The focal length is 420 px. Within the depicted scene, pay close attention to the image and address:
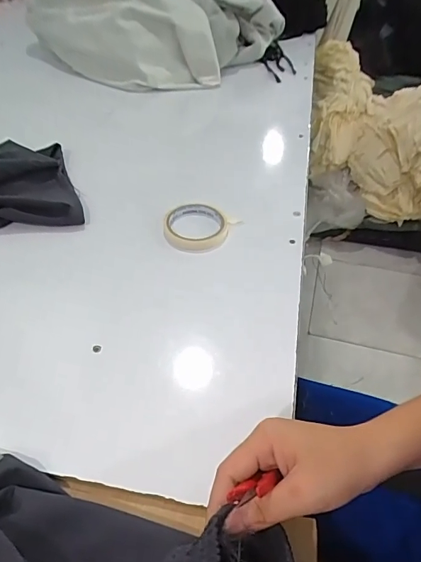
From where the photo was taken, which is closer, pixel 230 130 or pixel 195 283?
pixel 195 283

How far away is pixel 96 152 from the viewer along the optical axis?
1206 millimetres

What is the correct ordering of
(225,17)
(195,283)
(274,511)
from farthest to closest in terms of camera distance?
(225,17) > (195,283) > (274,511)

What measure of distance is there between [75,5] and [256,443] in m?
1.021

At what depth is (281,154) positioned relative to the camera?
4.472ft

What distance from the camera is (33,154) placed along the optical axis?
71.5 centimetres

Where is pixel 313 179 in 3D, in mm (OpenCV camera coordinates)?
(407, -399, 1657)

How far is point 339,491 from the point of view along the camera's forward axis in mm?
276

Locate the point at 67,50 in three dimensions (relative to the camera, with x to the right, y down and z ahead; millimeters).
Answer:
(-346, -559, 1017)

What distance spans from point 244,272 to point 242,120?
767mm

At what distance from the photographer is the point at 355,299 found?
152.3 centimetres

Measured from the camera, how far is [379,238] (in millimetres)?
1672

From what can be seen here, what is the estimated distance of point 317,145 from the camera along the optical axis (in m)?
1.662

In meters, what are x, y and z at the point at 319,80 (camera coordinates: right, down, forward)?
(0.444, -0.816, 1.710)

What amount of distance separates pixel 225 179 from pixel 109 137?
18.21 inches

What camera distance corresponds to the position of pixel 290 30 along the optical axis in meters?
1.124

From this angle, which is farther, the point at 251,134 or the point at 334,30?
the point at 334,30

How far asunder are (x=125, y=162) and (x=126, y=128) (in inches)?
5.94

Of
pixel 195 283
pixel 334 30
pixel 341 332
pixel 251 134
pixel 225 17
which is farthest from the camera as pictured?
pixel 334 30

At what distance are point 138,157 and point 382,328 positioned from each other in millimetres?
979

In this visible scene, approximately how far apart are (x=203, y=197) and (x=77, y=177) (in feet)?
1.460

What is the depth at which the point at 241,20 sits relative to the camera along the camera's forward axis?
106.5 cm

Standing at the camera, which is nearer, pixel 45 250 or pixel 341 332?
pixel 45 250
